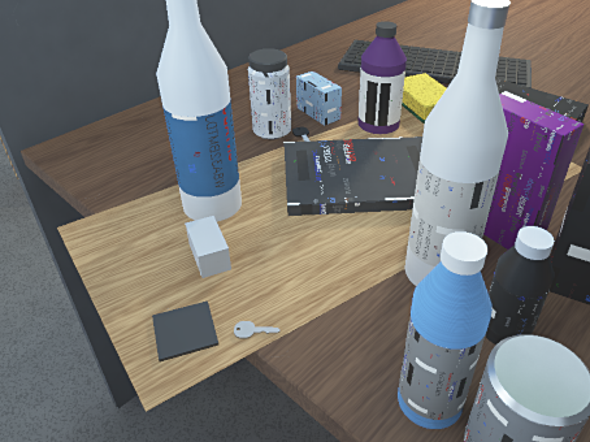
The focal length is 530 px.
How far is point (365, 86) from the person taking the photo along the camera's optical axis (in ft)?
2.61

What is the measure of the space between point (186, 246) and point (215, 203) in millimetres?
62

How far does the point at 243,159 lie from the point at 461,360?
481 millimetres

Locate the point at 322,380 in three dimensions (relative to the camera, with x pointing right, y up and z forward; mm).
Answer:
(26, -147, 500)

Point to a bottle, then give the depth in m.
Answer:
(196, 103), 0.573 m

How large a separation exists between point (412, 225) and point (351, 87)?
477 millimetres

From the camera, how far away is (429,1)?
1.33 m

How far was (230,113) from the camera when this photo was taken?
0.62 meters

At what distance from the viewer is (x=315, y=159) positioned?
75.2 centimetres

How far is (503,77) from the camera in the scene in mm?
946

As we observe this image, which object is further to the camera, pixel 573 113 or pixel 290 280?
pixel 573 113

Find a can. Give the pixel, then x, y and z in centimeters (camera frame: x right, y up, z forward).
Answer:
(528, 414), at (15.4, -12.8, 35.0)

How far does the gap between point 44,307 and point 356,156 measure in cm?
113.9

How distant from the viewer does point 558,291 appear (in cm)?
56.6

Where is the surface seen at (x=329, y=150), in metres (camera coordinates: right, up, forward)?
(0.050, 0.103, 0.769)

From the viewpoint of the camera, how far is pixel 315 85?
0.84m

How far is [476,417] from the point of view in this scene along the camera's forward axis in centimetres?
40.7
